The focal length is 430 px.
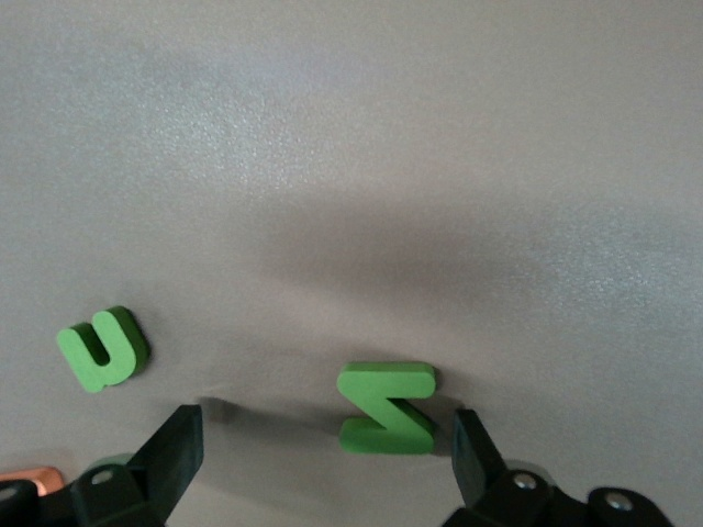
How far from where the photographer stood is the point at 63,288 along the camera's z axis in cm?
14.6

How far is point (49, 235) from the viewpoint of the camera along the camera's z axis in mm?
143

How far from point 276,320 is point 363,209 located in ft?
0.156

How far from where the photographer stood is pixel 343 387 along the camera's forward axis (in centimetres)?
14.0

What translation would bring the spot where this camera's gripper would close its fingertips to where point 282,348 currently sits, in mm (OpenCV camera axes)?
(-14, -35, -18)

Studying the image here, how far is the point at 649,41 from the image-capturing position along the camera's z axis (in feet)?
0.411

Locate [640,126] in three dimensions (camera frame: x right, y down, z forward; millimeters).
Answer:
(88, -43, 129)

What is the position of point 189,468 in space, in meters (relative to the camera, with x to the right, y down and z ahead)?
(-0.055, 0.066, 0.140)

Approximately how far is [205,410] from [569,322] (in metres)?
0.129

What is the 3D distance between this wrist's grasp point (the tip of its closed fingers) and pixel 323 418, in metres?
0.017

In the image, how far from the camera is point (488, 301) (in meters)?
0.140

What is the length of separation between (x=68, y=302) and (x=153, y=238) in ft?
0.129

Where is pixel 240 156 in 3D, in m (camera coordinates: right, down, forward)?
(-0.037, -0.036, 0.136)

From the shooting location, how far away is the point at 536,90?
0.129m

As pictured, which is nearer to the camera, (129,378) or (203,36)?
(203,36)

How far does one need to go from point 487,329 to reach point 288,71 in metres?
0.105

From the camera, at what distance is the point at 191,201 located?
0.139m

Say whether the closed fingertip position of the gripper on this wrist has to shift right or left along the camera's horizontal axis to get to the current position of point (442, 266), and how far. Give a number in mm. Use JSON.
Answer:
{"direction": "right", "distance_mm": 39}

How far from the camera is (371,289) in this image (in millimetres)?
141

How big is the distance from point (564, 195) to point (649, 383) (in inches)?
2.79

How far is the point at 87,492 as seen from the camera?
0.098 metres

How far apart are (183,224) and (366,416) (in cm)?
9.0

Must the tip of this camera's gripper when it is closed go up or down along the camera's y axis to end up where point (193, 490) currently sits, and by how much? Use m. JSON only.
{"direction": "down", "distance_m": 0.020}
